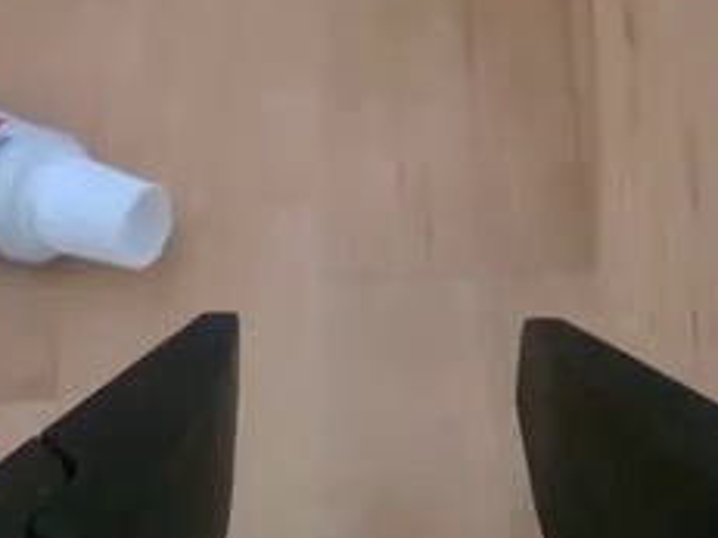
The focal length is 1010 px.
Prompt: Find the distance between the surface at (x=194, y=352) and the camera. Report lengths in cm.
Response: The depth is 9.3 centimetres.

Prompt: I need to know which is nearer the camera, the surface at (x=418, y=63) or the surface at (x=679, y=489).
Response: Closer: the surface at (x=679, y=489)

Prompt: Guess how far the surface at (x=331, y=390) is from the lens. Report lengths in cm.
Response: About 16.8 centimetres from the camera.

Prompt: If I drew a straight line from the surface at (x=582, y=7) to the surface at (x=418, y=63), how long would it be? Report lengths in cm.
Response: I'd say 3.2 centimetres.

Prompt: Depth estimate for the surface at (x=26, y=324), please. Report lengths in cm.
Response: Somewhere near 18.1 centimetres.

